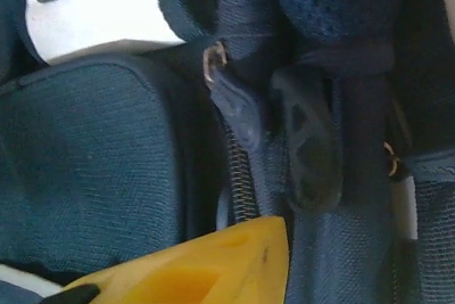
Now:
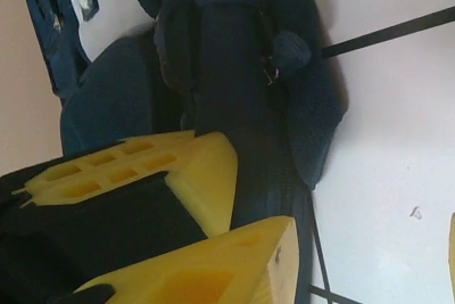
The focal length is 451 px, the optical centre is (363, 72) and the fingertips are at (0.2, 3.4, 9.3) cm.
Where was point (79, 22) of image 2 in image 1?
[27, 1]
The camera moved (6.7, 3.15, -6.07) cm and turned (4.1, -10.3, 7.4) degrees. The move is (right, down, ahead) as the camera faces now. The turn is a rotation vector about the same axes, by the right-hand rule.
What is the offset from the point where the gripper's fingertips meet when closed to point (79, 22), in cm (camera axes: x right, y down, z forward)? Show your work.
Match in image 1: (27, 1)
Lens distortion: small
Without the rotation = (27, 1) rotated by (-4.1, 10.3, -7.4) degrees = (137, 74)
Shift in x = 137 − 79 = 58 px
Pixels from centre = 137 − 363 = -226 px
Depth = (focal length × move right − pixels from centre × move ahead) ÷ shift = (451 × 6.7 − (-226) × (-6.07)) ÷ 58 = (3021.7 − 1371.82) ÷ 58 = 1649.88 ÷ 58 = 28.4 cm
Right of the camera ≈ -18.1 cm
Down from the camera ≈ -3.2 cm
Offset = (right, down, depth) − fingertips = (-18.1, -3.2, 28.4) − (0.2, 3.4, 9.3) = (-18.3, -6.6, 19.1) cm
Between the fingers? no
